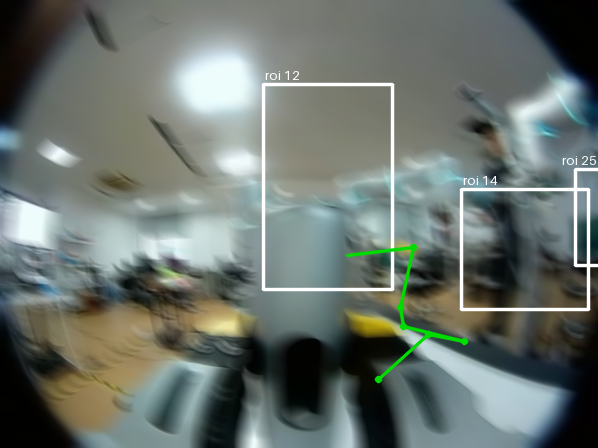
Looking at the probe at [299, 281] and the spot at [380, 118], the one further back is the spot at [380, 118].
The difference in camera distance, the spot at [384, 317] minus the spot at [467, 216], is -7.8 feet.
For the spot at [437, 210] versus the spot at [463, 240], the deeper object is the spot at [437, 210].
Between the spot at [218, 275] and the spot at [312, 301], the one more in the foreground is the spot at [312, 301].
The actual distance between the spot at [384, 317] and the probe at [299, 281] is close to 2.2 feet.
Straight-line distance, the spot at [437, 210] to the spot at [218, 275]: 20.2 feet.
